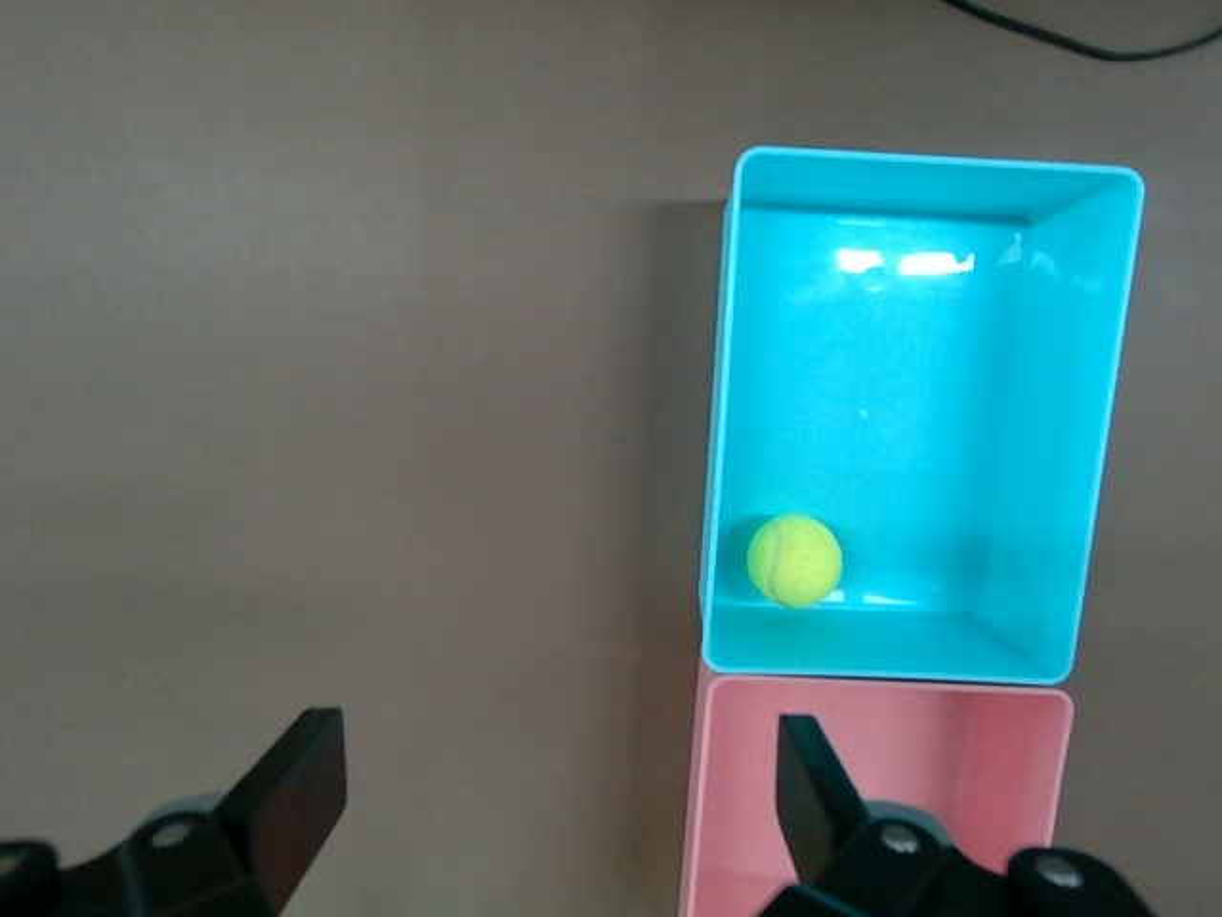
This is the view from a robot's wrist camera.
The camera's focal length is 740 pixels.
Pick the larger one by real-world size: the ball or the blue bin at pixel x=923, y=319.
the blue bin
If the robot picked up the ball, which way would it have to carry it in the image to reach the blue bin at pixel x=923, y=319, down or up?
up
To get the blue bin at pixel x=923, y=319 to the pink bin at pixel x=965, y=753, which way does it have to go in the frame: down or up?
down
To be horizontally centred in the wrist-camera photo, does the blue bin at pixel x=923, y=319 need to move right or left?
left
